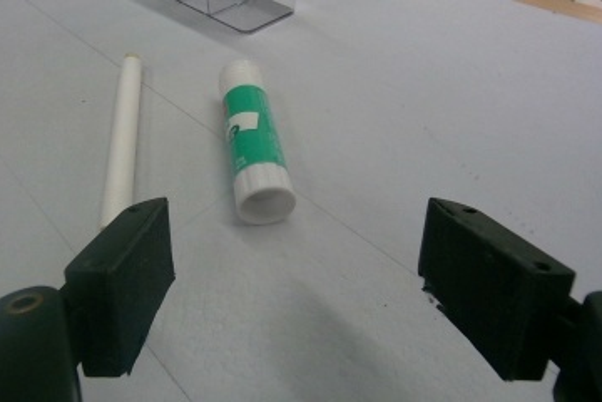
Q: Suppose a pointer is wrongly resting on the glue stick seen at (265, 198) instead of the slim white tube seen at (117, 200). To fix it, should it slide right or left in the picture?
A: left
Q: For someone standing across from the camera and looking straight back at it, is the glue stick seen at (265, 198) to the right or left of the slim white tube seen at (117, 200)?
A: left
